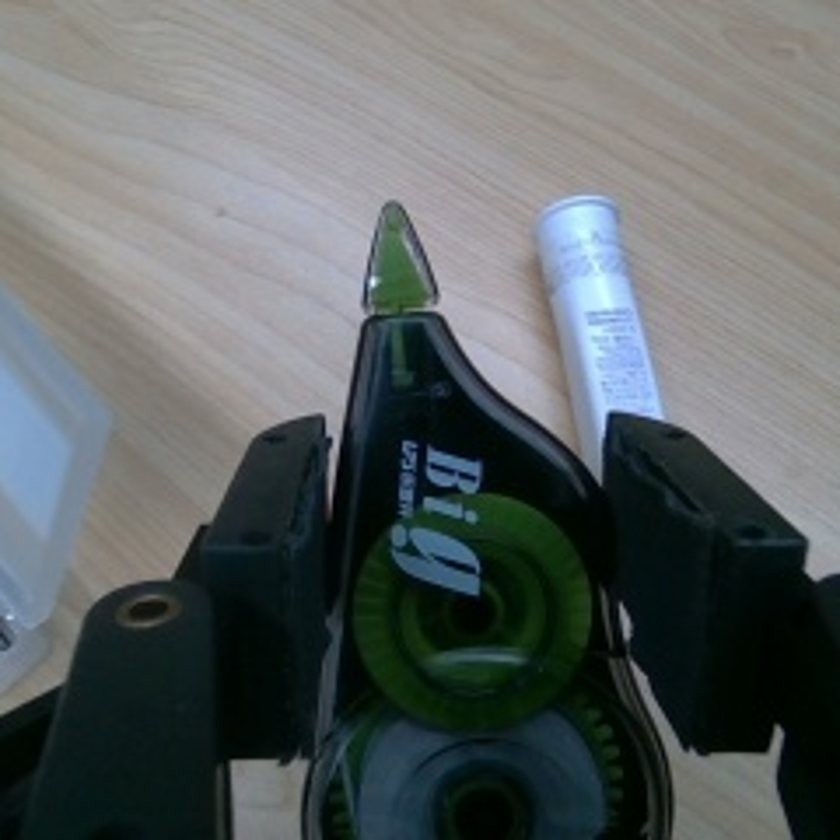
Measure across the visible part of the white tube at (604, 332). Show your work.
True span ≈ 2.2 cm
Endpoints: (560, 342), (643, 325)
Apparent span = sqrt((643 - 560)^2 + (342 - 325)^2) = 85 px
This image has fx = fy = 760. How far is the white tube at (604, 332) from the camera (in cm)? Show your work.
Depth = focal length * true span / apparent span = 760 * 2.2 / 85 = 19.7 cm
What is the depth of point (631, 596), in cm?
8.8
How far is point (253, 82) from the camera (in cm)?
26.6
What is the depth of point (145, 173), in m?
0.249
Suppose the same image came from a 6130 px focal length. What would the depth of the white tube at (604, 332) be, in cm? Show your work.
Depth = focal length * true span / apparent span = 6130 * 2.2 / 85 = 158.7 cm
